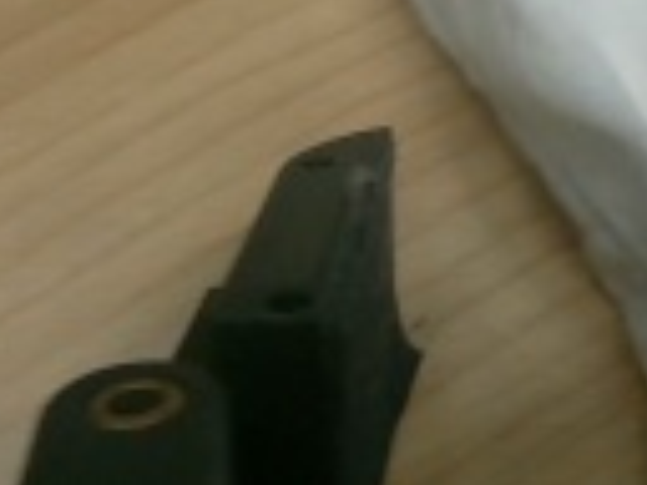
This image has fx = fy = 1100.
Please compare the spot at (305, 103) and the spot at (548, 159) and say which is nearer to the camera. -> spot at (548, 159)
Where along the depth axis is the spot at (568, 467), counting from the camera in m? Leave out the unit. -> 0.103
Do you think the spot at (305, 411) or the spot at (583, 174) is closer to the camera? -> spot at (305, 411)
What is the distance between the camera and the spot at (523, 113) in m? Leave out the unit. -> 0.108
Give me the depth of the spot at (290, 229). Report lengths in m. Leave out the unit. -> 0.086
